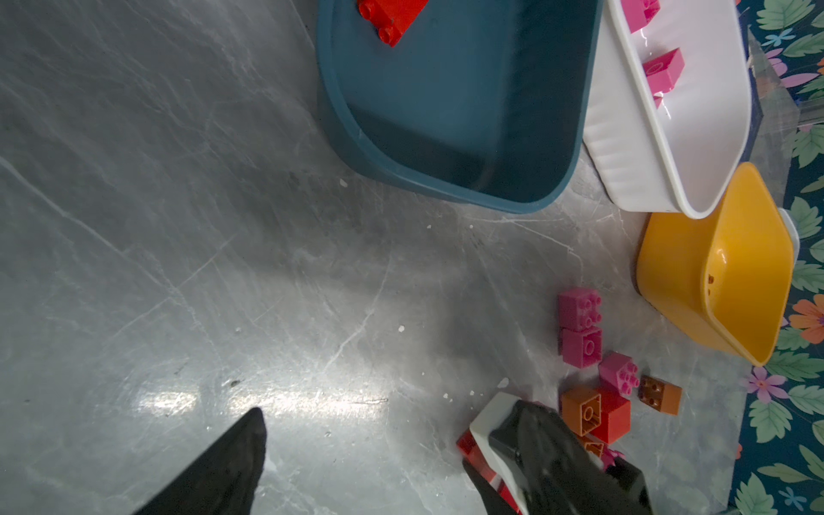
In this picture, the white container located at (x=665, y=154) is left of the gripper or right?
I'm going with right.
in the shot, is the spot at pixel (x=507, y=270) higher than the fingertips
Yes.
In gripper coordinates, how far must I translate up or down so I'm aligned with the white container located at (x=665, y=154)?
The TCP, moving up or down in the gripper frame to center on the white container located at (x=665, y=154), needs to go 5.5 centimetres up.
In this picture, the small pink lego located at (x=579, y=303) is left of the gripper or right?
I'm going with right.
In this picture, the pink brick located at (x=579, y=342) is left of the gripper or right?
I'm going with right.
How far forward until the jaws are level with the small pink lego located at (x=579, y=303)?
Around 16.0 centimetres forward.
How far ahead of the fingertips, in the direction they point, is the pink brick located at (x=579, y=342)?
The pink brick located at (x=579, y=342) is 14.3 centimetres ahead.
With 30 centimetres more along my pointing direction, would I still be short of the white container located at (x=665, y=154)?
No
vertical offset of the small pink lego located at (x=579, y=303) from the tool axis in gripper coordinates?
The TCP, moving up or down in the end effector's frame to center on the small pink lego located at (x=579, y=303), needs to go 6.8 centimetres down.
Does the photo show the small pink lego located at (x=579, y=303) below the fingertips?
No.
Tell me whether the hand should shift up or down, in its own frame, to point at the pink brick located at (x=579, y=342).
In the gripper's frame, the vertical direction toward the pink brick located at (x=579, y=342) is down.
